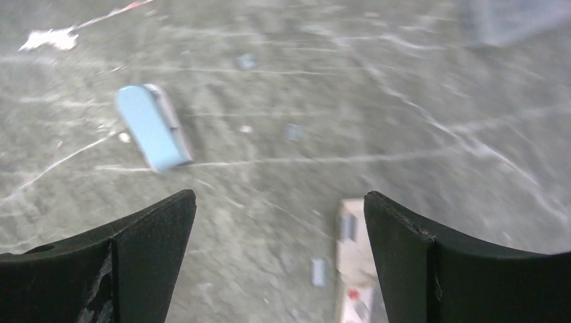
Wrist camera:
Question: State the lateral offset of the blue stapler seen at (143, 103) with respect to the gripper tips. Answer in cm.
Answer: 9.0 cm left

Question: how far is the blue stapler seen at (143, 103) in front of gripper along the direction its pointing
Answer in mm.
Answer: 68 mm

